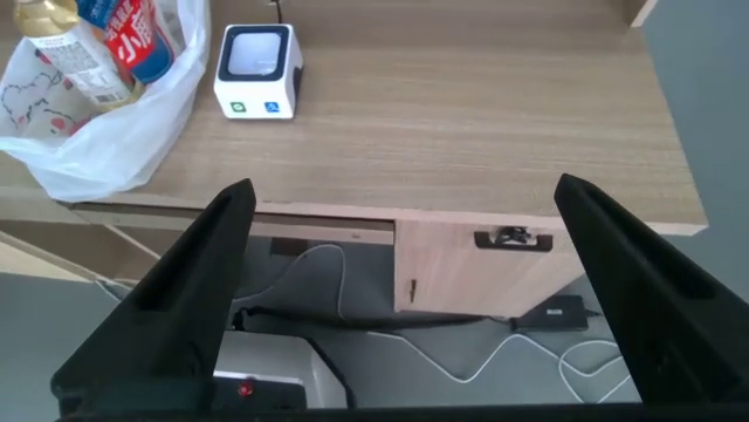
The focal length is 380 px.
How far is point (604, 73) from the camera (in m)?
0.543
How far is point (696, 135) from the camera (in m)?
1.352
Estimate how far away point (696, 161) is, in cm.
130.6
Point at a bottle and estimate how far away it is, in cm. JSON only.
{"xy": [50, 24], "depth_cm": 41.5}
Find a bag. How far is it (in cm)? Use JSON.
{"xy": [91, 154], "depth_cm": 42.4}
